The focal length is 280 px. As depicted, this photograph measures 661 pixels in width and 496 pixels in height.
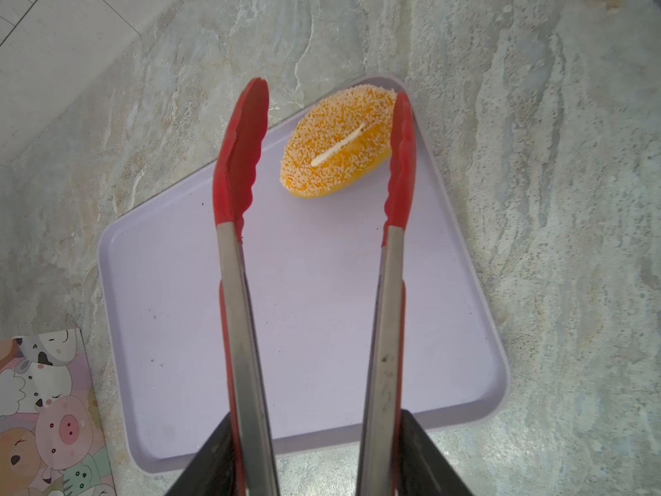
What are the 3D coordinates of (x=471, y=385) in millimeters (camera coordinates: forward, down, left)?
(207, 97, -105)

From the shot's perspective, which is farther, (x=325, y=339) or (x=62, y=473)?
(x=62, y=473)

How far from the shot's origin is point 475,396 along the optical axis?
0.674 ft

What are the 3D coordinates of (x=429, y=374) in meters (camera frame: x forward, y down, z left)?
(0.216, 0.093, -0.076)

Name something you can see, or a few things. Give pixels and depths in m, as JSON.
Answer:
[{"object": "lilac tray", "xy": [307, 327], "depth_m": 0.248}, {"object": "seeded orange bun", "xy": [337, 148], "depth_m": 0.202}]

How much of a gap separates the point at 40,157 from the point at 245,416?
1.795 feet

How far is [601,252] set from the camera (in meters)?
0.20

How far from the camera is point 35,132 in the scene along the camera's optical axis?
430 mm

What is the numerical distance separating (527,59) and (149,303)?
41.1 centimetres

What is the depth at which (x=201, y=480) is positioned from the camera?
5.9 cm

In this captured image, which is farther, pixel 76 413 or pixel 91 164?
pixel 91 164

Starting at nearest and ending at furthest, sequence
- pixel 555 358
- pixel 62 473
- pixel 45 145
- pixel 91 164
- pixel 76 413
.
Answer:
pixel 555 358
pixel 62 473
pixel 76 413
pixel 91 164
pixel 45 145

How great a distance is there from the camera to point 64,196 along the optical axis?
0.38 meters

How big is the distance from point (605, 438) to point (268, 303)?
0.26m

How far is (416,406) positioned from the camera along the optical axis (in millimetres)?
216

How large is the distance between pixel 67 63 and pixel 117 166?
16.3 centimetres

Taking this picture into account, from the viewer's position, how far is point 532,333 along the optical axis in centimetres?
20.3

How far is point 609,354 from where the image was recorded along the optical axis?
19.0cm
